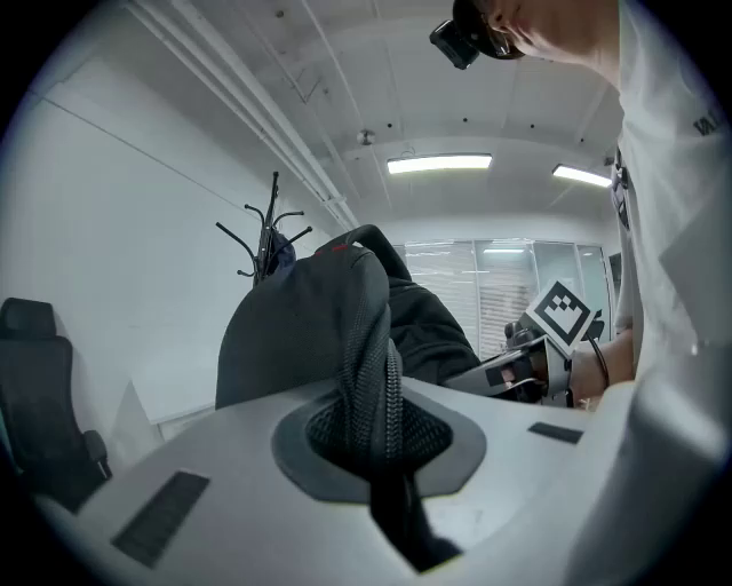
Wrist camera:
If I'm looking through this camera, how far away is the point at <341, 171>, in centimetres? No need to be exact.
221 centimetres

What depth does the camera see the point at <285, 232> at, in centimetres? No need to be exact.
195 centimetres

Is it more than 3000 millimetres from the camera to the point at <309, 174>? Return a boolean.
false

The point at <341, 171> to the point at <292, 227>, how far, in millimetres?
1105 millimetres

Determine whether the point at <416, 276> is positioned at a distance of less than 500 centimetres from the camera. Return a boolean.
true

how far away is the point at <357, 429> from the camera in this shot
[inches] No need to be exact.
3 inches

